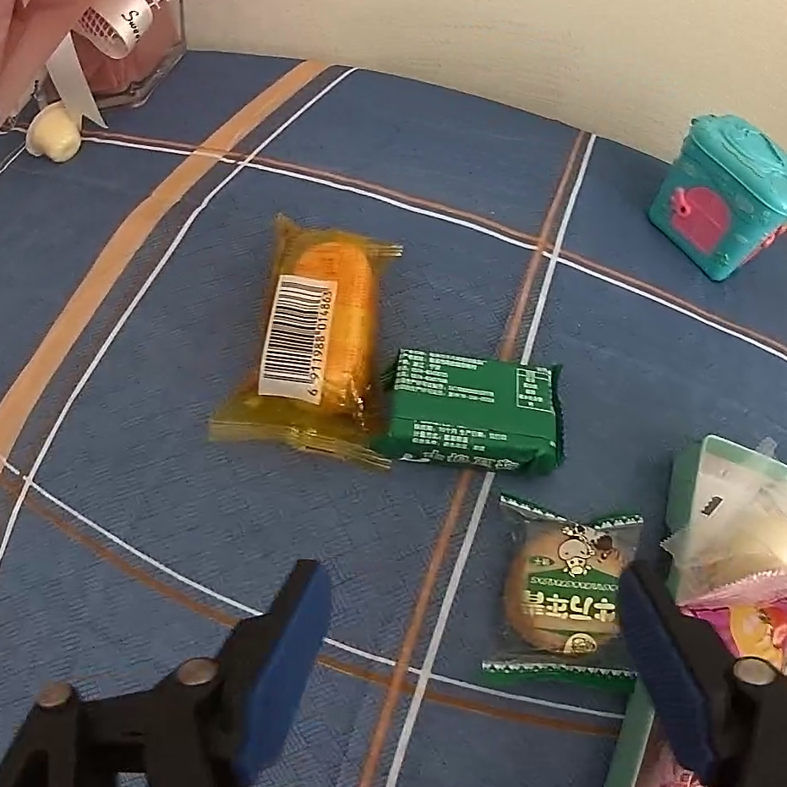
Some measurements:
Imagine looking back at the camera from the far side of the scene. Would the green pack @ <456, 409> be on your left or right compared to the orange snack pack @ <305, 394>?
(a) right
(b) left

b

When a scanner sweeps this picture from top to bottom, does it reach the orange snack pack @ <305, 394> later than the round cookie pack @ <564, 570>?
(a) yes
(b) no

b

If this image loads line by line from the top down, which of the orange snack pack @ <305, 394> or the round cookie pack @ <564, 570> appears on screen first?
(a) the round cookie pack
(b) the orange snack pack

b

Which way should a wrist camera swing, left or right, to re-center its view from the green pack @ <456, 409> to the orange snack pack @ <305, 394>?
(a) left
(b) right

a

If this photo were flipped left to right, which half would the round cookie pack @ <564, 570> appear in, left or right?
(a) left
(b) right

a

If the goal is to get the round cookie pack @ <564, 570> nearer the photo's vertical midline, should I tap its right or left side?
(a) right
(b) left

a

